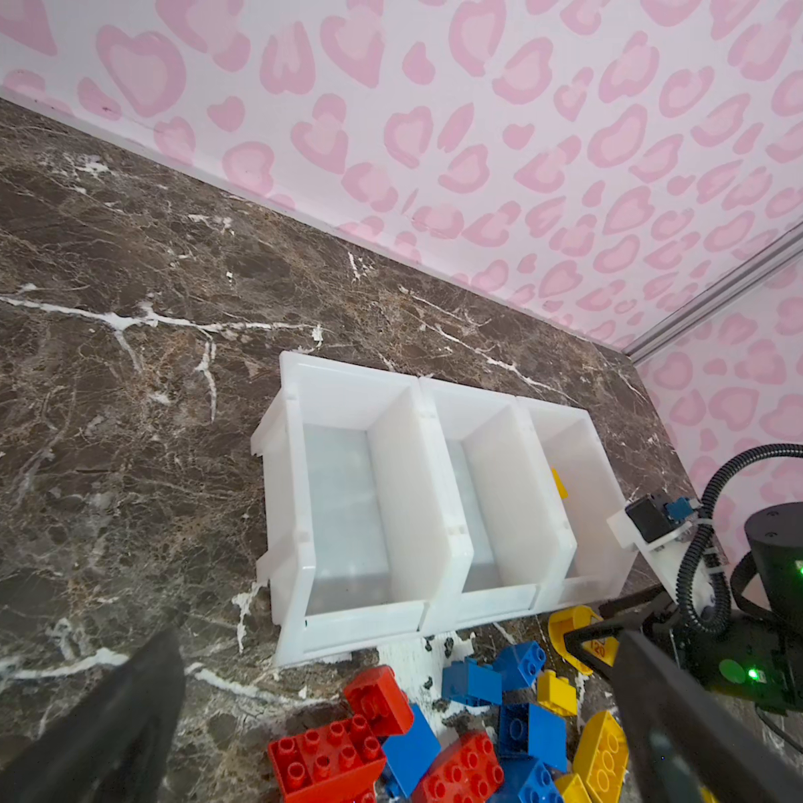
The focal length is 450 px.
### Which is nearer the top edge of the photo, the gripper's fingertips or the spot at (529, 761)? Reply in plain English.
The gripper's fingertips are nearer the top of the photo than the spot at (529, 761).

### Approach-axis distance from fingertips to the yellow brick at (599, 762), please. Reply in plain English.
Around 13.7 cm forward.

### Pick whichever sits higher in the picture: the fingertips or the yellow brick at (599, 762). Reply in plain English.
The fingertips are higher in the picture.

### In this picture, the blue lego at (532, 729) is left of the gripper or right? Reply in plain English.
Right, no doubt.

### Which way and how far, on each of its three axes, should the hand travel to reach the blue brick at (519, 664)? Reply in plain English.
The blue brick at (519, 664) is 9.5 cm right, 23.8 cm down and 16.0 cm forward.

